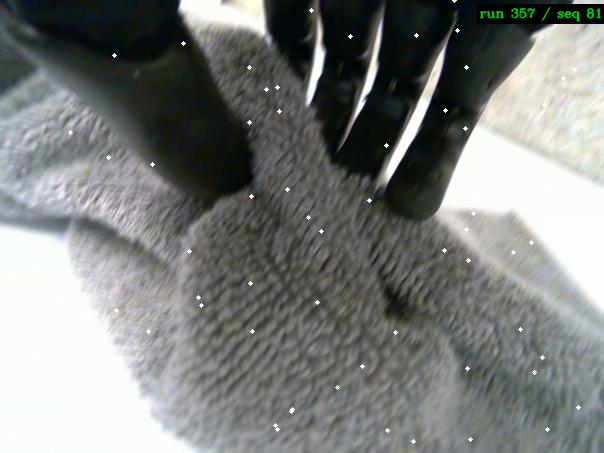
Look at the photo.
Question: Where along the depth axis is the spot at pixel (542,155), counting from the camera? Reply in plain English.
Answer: Maybe 50.4 centimetres.

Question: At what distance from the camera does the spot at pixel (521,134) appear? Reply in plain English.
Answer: Close to 51.4 centimetres.

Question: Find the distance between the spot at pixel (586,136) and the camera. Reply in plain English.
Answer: 46.6 centimetres, roughly.

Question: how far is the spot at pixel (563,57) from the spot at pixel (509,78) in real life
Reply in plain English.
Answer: Straight line: 6.3 centimetres.

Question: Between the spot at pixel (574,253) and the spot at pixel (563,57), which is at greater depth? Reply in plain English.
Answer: The spot at pixel (563,57), by depth.

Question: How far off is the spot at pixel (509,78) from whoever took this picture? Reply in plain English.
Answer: It's about 50.4 centimetres away.

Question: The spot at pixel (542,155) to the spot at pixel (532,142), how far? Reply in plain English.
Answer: About 2.1 centimetres, straight-line.

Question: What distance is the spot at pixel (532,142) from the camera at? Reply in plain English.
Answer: About 50.8 centimetres from the camera.

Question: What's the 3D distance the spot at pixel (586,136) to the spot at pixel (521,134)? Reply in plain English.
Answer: Roughly 7.4 centimetres.

